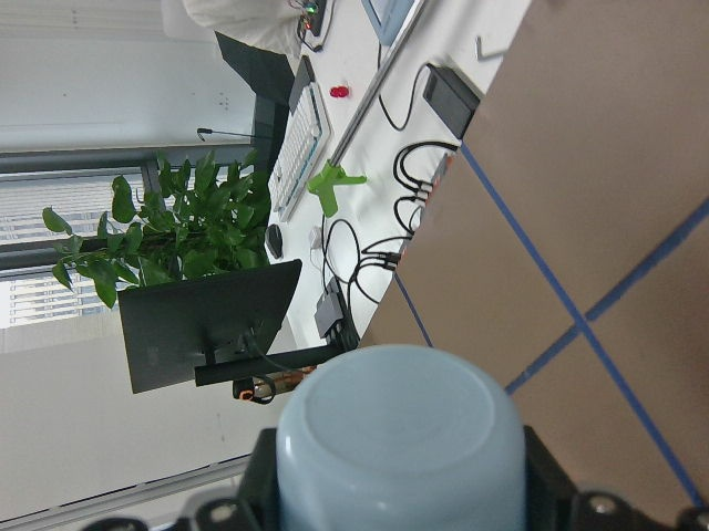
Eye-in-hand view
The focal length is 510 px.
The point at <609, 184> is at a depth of 41 centimetres.
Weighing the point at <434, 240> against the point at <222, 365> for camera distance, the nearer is the point at <434, 240>.
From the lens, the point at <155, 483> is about 112 centimetres away.
